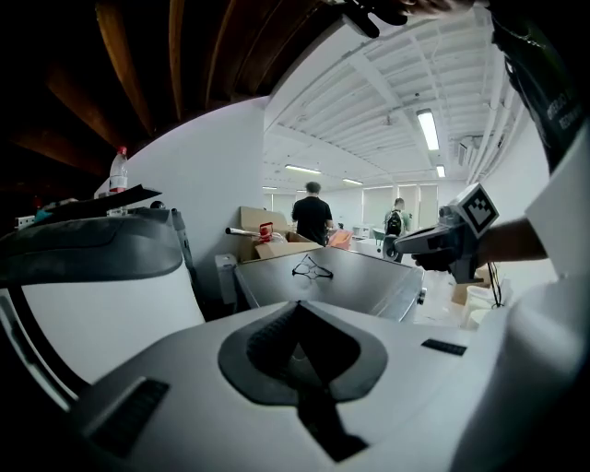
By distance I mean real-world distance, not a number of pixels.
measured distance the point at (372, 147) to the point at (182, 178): 3.60 m.
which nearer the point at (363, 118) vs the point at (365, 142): The point at (363, 118).
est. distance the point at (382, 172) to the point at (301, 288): 5.39 m.
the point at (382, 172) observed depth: 4.20 m.
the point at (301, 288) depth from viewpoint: 0.38 m.
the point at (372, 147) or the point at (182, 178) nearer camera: The point at (182, 178).
